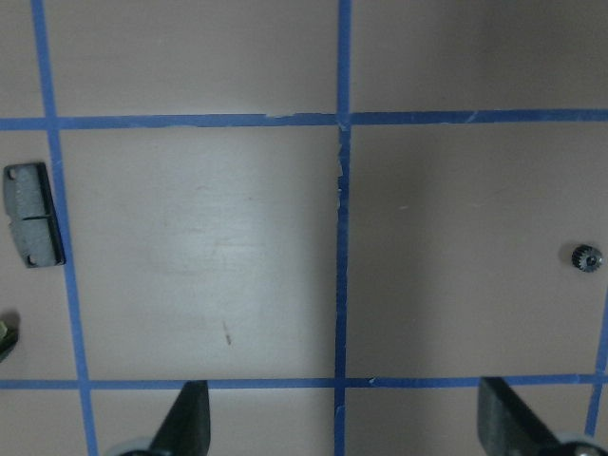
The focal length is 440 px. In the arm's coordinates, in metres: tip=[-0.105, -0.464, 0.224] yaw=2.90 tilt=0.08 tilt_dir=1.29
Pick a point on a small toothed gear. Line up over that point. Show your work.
Small toothed gear: pixel (587, 258)
Where the gripper would land: (323, 246)
Error right in the picture ≈ 0.228 m
Error up in the picture ≈ -0.015 m
Picture right, in the arm's axes = (cos(yaw), sin(yaw)) = (cos(2.90), sin(2.90)) = (-0.971, 0.239)
Picture up, in the arm's axes = (-sin(yaw), cos(yaw)) = (-0.239, -0.971)
Move = error right × picture right + error up × picture up = 0.228 × (-0.971, 0.239) + (-0.015) × (-0.239, -0.971) = (-0.218, 0.069) m
New position = tip + move = (-0.105, -0.464) + (-0.218, 0.069) = (-0.323, -0.395) m
Length of the move = √((-0.218)² + 0.069²) = 0.229 m
Lined up already (within 0.02 m)? 0.229 ≥ 0.02, so no
